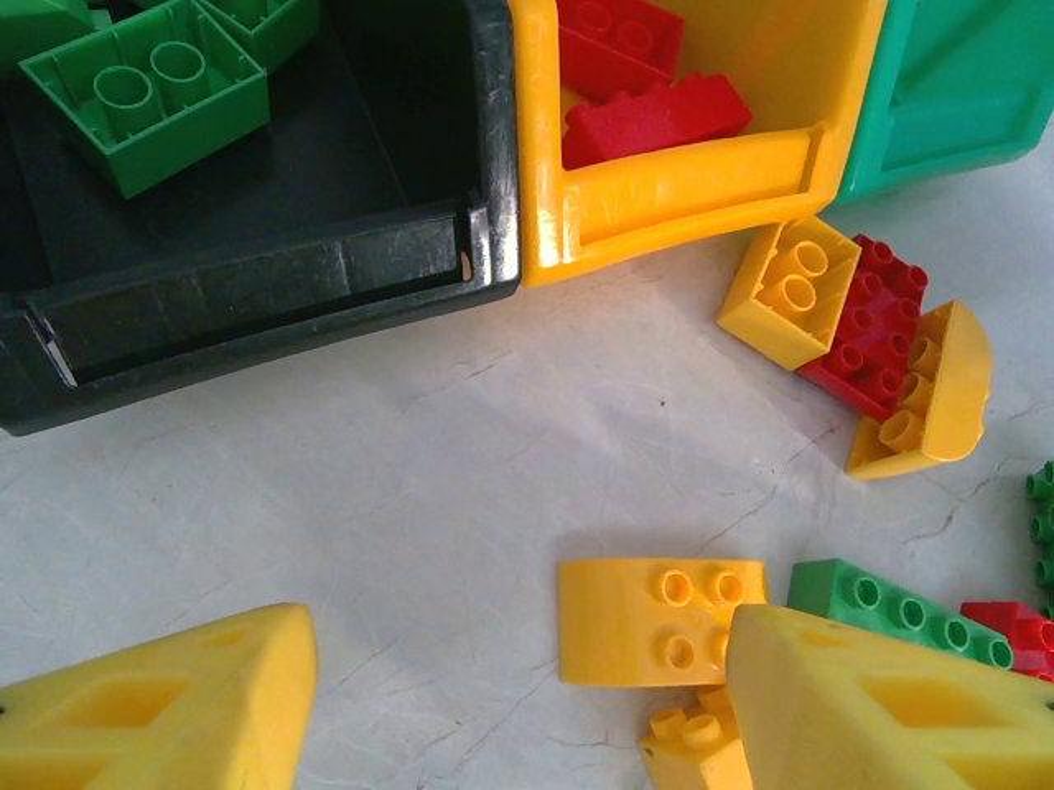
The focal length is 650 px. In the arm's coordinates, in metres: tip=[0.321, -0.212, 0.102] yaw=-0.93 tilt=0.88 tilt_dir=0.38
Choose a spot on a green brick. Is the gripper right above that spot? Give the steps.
Green brick: at (840, 591)
Where the gripper would land: (424, 650)
Offset right in the picture ≈ 0.116 m
Offset up in the picture ≈ 0.016 m
Picture right, in the arm's axes = (cos(yaw), sin(yaw)) = (cos(-0.93), sin(-0.93)) = (0.598, -0.802)
Picture up, in the arm's axes = (-sin(yaw), cos(yaw)) = (0.802, 0.598)
Move = offset right * picture right + offset up * picture up = 0.116 * (0.598, -0.802) + 0.016 * (0.802, 0.598) = (0.082, -0.083) m
Goal = tip + move = (0.321, -0.212) + (0.082, -0.083) = (0.403, -0.295) m
Distance to move = sqrt(0.082^2 + (-0.083)^2) = 0.117 m
Lined up (within 0.02 m)? 0.117 >= 0.02, so no
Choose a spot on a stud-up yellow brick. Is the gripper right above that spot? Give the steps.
Stud-up yellow brick: at (646, 621)
Where the gripper would land: (424, 650)
Offset right in the picture ≈ 0.053 m
Offset up in the picture ≈ 0.007 m
Picture right, in the arm's axes = (cos(yaw), sin(yaw)) = (cos(-0.93), sin(-0.93)) = (0.598, -0.802)
Picture up, in the arm's axes = (-sin(yaw), cos(yaw)) = (0.802, 0.598)
Move = offset right * picture right + offset up * picture up = 0.053 * (0.598, -0.802) + 0.007 * (0.802, 0.598) = (0.037, -0.038) m
Goal = tip + move = (0.321, -0.212) + (0.037, -0.038) = (0.358, -0.250) m
Distance to move = sqrt(0.037^2 + (-0.038)^2) = 0.053 m
Lined up (within 0.02 m)? 0.053 >= 0.02, so no
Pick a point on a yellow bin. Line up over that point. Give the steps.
Yellow bin: at (796, 56)
Where the gripper would land: (424, 650)
Offset right in the picture ≈ 0.098 m
Offset up in the picture ≈ 0.174 m
Picture right, in the arm's axes = (cos(yaw), sin(yaw)) = (cos(-0.93), sin(-0.93)) = (0.598, -0.802)
Picture up, in the arm's axes = (-sin(yaw), cos(yaw)) = (0.802, 0.598)
Move = offset right * picture right + offset up * picture up = 0.098 * (0.598, -0.802) + 0.174 * (0.802, 0.598) = (0.198, 0.025) m
Goal = tip + move = (0.321, -0.212) + (0.198, 0.025) = (0.519, -0.187) m
Distance to move = sqrt(0.198^2 + 0.025^2) = 0.200 m
Lined up before moving (within 0.02 m)? 0.200 >= 0.02, so no
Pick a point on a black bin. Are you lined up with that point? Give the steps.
Black bin: at (371, 152)
Where the gripper would land: (424, 650)
Offset right in the picture ≈ -0.026 m
Offset up in the picture ≈ 0.148 m
Picture right, in the arm's axes = (cos(yaw), sin(yaw)) = (cos(-0.93), sin(-0.93)) = (0.598, -0.802)
Picture up, in the arm's axes = (-sin(yaw), cos(yaw)) = (0.802, 0.598)
Move = offset right * picture right + offset up * picture up = -0.026 * (0.598, -0.802) + 0.148 * (0.802, 0.598) = (0.103, 0.109) m
Goal = tip + move = (0.321, -0.212) + (0.103, 0.109) = (0.424, -0.103) m
Distance to move = sqrt(0.103^2 + 0.109^2) = 0.150 m
Lined up (within 0.02 m)? 0.150 >= 0.02, so no
